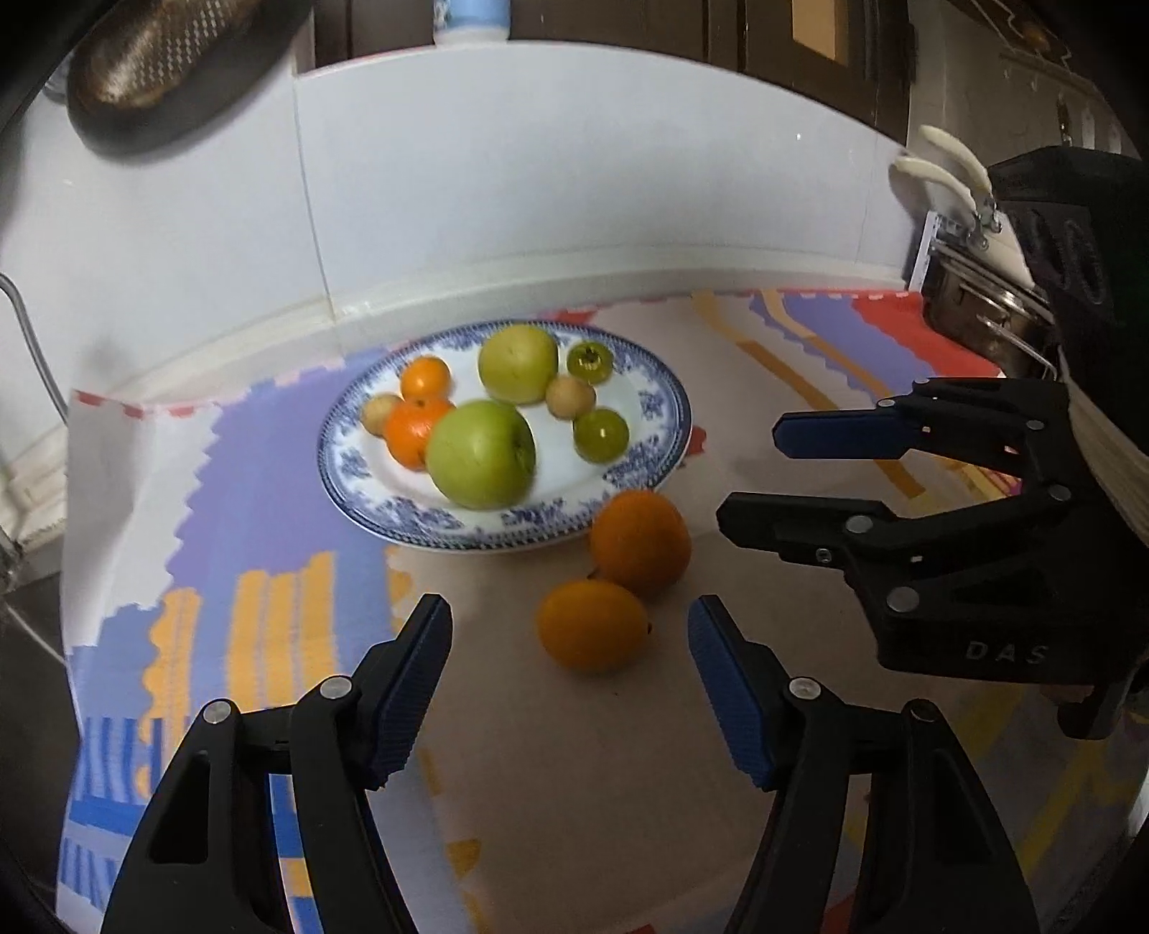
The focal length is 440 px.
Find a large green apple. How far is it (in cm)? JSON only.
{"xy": [480, 449], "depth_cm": 17.7}
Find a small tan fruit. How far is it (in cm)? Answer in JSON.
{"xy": [568, 396], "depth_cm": 24.0}
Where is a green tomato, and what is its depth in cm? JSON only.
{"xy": [600, 432], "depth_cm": 21.4}
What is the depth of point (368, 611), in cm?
16.7
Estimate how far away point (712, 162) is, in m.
0.300
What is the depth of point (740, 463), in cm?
23.1
